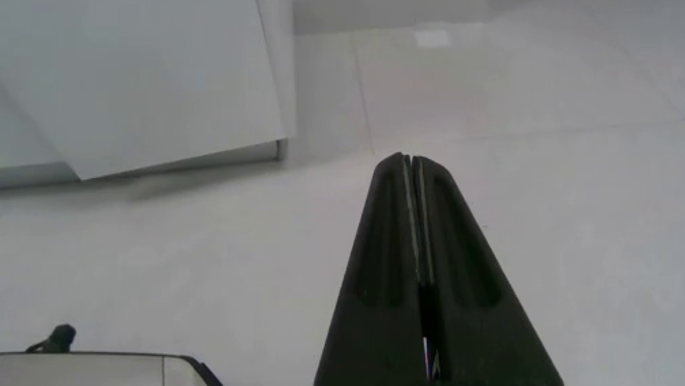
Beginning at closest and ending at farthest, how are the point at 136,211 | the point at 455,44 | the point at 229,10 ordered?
the point at 229,10 → the point at 136,211 → the point at 455,44

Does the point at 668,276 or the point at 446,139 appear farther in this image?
the point at 446,139

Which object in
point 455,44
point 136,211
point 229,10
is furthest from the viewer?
point 455,44

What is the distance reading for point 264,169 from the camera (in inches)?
37.98

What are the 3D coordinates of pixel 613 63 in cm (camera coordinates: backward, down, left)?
(-112.8, -34.8, -72.8)

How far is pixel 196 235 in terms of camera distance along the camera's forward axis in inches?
34.24

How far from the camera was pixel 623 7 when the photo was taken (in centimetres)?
129.8

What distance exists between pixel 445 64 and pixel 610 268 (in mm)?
656

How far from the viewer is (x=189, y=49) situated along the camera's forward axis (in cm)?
70.4

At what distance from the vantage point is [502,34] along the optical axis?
123.7 centimetres

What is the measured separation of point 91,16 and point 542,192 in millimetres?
843

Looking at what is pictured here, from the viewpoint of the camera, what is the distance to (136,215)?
0.910 m

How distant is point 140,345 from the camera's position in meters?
0.736

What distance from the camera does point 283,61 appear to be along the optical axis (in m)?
0.793

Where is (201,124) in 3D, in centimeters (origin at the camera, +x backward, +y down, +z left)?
(-82.2, -12.4, 25.1)

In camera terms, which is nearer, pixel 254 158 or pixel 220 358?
pixel 220 358

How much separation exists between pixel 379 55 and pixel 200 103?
0.585m

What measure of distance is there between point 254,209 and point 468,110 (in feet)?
1.801

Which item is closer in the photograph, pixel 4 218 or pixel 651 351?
pixel 651 351

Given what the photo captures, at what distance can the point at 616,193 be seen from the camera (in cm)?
87.2

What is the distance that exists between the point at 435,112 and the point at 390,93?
0.418 ft

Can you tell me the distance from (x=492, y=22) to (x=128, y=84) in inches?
39.77

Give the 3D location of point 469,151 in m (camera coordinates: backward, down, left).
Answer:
(-0.967, -0.091, -0.283)
